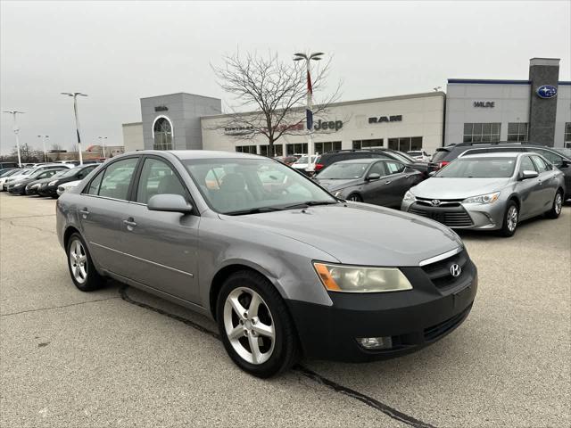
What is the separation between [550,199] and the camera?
8.91 m

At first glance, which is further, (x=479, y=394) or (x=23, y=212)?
(x=23, y=212)

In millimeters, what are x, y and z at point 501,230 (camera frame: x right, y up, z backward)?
(3678, -281, -7309)

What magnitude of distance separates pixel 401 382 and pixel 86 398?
6.57 ft

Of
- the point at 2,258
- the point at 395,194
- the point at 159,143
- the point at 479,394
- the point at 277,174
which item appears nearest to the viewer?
the point at 479,394

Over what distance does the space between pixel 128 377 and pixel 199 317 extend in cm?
109

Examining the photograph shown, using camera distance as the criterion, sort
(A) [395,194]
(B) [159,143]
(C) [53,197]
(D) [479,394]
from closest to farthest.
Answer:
(D) [479,394] → (A) [395,194] → (C) [53,197] → (B) [159,143]

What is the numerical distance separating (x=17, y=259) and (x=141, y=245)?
4.16 m

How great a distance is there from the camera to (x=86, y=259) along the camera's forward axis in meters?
4.73

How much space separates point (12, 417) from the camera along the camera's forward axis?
2496 millimetres

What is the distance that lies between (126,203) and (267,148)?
5161cm

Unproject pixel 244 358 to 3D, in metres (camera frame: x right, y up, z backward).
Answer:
(-0.28, -0.99, -2.94)

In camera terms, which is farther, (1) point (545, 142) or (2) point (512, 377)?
(1) point (545, 142)

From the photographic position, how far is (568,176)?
36.3 ft

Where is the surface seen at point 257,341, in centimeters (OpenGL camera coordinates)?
(-19, -86, -287)

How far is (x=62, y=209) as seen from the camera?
5113mm

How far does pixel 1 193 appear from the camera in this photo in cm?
2736

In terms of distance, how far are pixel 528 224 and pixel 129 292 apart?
7876 mm

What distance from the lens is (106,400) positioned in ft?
8.71

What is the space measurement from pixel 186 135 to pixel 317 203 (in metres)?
58.7

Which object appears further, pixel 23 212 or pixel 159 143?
pixel 159 143

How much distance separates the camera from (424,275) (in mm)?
2611

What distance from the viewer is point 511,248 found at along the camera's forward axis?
662 centimetres
